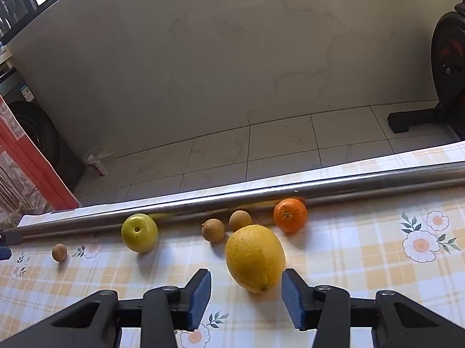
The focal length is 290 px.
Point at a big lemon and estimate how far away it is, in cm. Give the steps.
Location: (254, 258)
Edges: (241, 228), (270, 290)
Span in the image = sqrt((270 - 241)^2 + (290 - 228)^2) = 68 px
True span ≈ 6.1 cm
Distance from the camera = focal length * true span / span in the image = 290 * 6.1 / 68 = 26.0 cm
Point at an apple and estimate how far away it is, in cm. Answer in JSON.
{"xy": [139, 232], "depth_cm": 32.3}
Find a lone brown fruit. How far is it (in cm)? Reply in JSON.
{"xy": [60, 251], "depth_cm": 37.6}
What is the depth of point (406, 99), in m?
1.17
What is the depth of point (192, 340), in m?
0.25
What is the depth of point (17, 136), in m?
0.73
